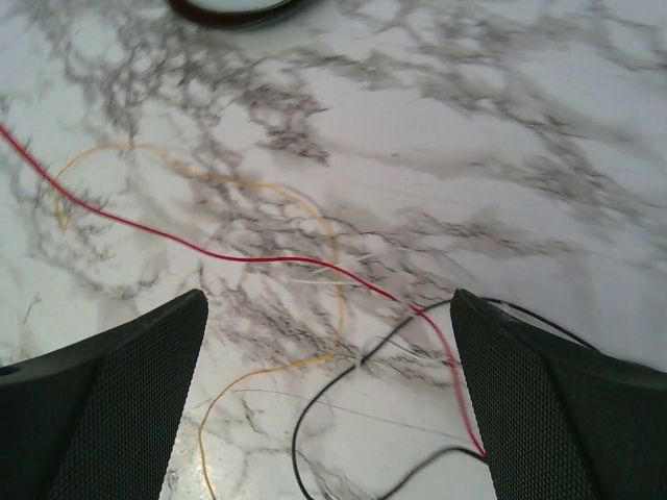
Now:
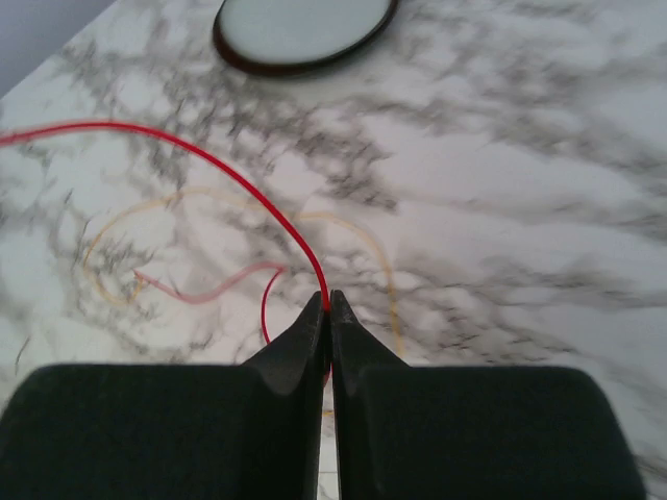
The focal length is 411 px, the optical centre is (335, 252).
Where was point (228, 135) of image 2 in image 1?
[179, 86]
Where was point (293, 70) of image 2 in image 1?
[238, 19]
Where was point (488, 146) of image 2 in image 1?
[417, 101]
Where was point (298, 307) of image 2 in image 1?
[234, 250]
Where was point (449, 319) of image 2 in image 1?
[364, 262]
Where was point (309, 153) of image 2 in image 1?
[252, 105]
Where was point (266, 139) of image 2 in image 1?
[214, 89]
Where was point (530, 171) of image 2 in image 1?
[453, 126]
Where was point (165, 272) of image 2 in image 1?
[118, 217]
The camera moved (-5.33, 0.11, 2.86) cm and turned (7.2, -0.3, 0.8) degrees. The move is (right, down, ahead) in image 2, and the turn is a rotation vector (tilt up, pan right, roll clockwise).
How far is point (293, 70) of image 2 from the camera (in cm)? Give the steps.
Same point in image 1: (238, 19)
Lens distortion: small
Without the rotation = (238, 19) rotated by (-7.2, 0.3, -0.8) degrees = (243, 84)
Shift in x = 243 − 293 = -50 px
Pixels from centre = 243 − 335 = -92 px
Depth = (focal length × move right − pixels from centre × move ahead) / shift = (411 × (-5.33) − (-92) × 2.86) / (-50) = (-2190.63 − (-263.12)) / (-50) = -1927.51 / (-50) = 38.6 cm
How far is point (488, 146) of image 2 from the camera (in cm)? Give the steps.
Same point in image 1: (417, 101)
Lens distortion: small
Without the rotation = (417, 101) rotated by (-7.2, 0.3, -0.8) degrees = (414, 156)
Shift in x = 414 − 488 = -74 px
Pixels from centre = 414 − 335 = 79 px
Depth = (focal length × move right − pixels from centre × move ahead) / shift = (411 × (-5.33) − 79 × 2.86) / (-74) = (-2190.63 − 225.94) / (-74) = -2416.57 / (-74) = 32.7 cm
